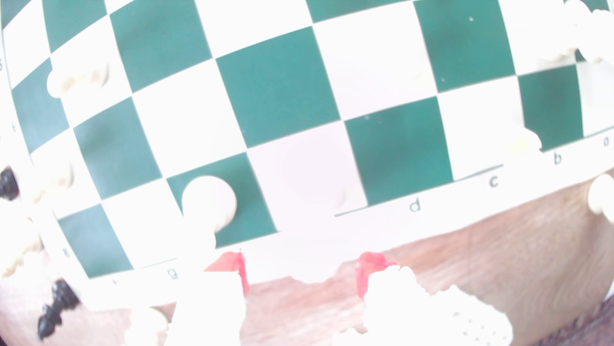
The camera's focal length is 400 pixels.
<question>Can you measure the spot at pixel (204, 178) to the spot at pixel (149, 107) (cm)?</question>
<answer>3.6</answer>
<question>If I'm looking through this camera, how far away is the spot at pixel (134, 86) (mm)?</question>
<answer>135</answer>
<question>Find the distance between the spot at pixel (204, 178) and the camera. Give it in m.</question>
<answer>0.150</answer>
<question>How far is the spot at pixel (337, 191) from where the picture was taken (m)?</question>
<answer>0.155</answer>
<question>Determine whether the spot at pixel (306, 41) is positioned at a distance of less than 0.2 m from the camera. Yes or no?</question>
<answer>yes</answer>
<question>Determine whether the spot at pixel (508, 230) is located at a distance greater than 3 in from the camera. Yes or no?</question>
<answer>yes</answer>
